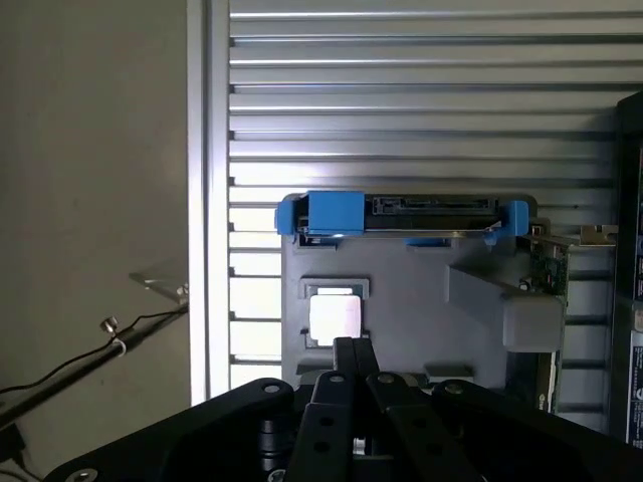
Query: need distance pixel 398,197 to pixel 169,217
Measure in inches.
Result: 45
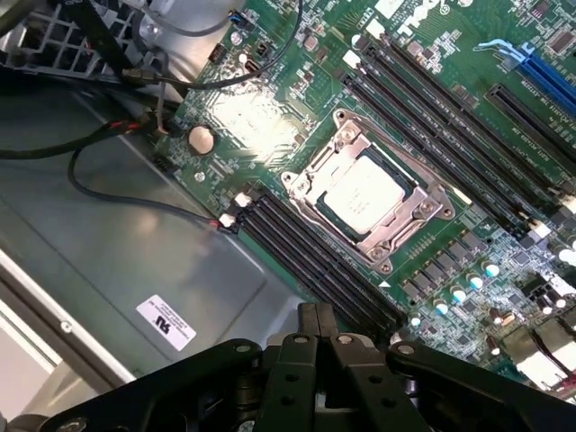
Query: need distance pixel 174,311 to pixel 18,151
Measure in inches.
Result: 4
